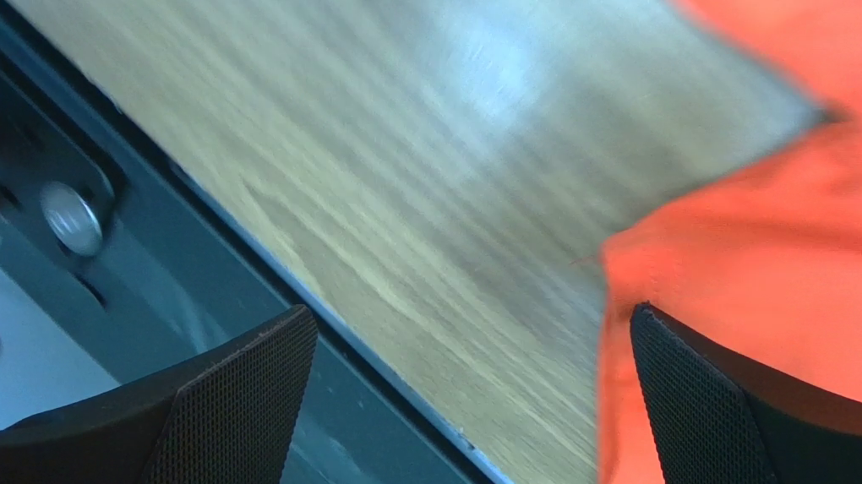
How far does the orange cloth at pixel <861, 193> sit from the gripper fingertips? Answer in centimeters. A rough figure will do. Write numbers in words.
Eleven centimetres.
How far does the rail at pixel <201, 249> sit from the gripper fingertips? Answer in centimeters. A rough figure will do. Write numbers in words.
Fifteen centimetres.
